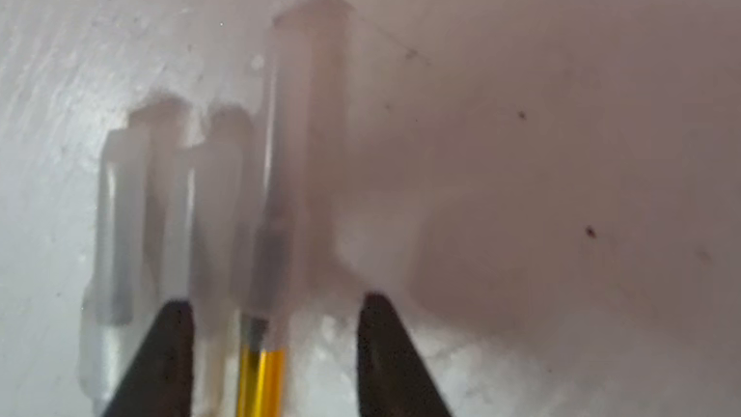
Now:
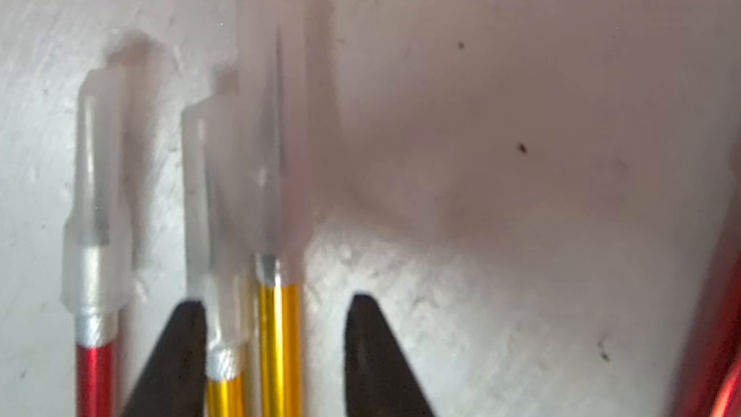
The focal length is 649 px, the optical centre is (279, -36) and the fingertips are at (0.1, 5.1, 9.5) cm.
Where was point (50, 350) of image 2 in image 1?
out of view
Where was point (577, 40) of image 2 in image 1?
[656, 114]
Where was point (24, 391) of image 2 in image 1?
out of view
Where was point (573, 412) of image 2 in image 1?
out of view
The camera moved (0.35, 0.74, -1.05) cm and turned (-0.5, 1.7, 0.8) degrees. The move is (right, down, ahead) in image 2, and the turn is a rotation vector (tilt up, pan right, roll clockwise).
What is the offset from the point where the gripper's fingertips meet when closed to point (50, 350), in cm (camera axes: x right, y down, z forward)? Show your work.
Same point in image 1: out of view, so can't triangulate
Depth: about 13.2 cm
Right of the camera: about -4.7 cm
Down from the camera: about 7.3 cm
Offset = (right, down, depth) - fingertips = (-4.7, 7.3, 13.2) - (0.1, 5.1, 9.5) = (-4.8, 2.2, 3.7) cm
If I closed now, would that point be between the fingertips? no
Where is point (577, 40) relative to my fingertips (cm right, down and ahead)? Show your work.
Same point in image 1: (656, 114)
Lens distortion: small
With the camera's turn undone = (656, 114) rotated by (0.5, -1.7, -0.8) degrees = (632, 101)
Shift in y = 101 - 40 = 61 px
Pixels from centre = 101 - (-36) = 137 px
Depth = (focal length * move down - pixels from centre * move ahead) / shift = (649 * 0.74 - 137 * (-1.05)) / 61 = (480.26 - (-143.85)) / 61 = 624.11 / 61 = 10.2 cm
Right of the camera = (x - centre x) * depth / focal length = (577 - 279) * 10.2 / 649 = 4.7 cm
Down from the camera = (y - centre y) * depth / focal length = (40 - (-36)) * 10.2 / 649 = 1.2 cm
Offset = (right, down, depth) - fingertips = (4.7, 1.2, 10.2) - (0.1, 5.1, 9.5) = (4.6, -3.9, 0.7) cm
If I closed now, would that point be between the fingertips? no
